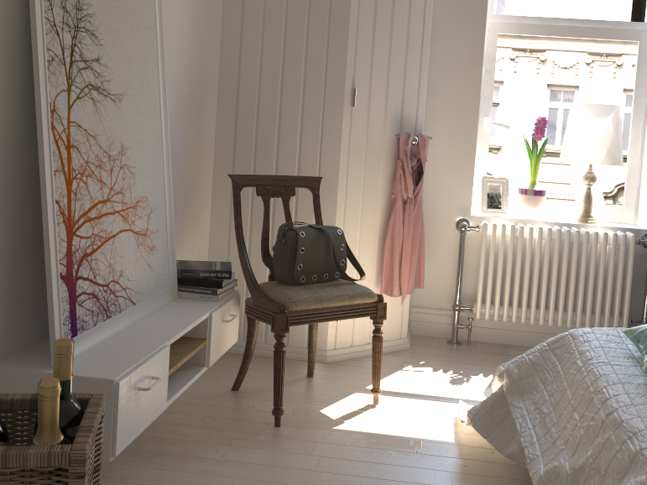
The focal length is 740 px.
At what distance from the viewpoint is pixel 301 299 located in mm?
2809

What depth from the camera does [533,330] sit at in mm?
4055

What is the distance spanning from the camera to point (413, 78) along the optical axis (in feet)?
12.0

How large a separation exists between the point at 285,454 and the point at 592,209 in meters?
2.47

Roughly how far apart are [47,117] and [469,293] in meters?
2.72

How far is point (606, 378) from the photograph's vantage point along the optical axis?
1969mm

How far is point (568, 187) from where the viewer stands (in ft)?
13.7

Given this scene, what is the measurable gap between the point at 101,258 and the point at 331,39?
1691 mm

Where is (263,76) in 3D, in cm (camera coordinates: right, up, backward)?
(-29, 78, -347)

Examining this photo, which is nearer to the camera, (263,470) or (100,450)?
(100,450)

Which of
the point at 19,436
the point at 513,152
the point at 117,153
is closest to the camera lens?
the point at 19,436

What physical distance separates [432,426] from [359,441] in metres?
0.33

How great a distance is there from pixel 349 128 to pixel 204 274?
1098 millimetres

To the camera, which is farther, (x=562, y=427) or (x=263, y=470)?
(x=263, y=470)

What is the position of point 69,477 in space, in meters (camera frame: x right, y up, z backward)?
(-0.42, -0.38, -1.29)

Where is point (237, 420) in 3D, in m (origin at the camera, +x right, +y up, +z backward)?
(-0.32, -0.66, -2.84)

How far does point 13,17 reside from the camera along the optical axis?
185cm

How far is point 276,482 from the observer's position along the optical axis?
2371 millimetres

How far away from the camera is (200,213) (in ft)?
11.3

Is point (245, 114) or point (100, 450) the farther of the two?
point (245, 114)

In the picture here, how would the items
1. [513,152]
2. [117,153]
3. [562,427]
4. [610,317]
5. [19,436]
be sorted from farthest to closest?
[513,152], [610,317], [117,153], [562,427], [19,436]

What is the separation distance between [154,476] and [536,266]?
7.48 ft

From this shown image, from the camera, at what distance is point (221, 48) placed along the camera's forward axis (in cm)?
348
